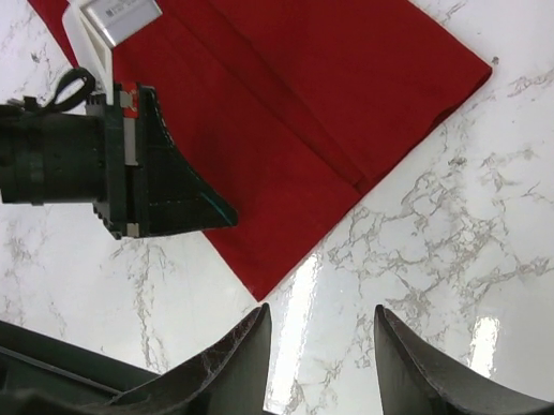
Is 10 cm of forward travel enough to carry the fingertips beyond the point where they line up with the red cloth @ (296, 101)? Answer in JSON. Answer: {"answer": false}
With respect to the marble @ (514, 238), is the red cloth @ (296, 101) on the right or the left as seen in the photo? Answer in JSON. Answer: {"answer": "left"}
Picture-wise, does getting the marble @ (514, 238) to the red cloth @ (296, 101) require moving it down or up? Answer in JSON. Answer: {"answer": "up"}
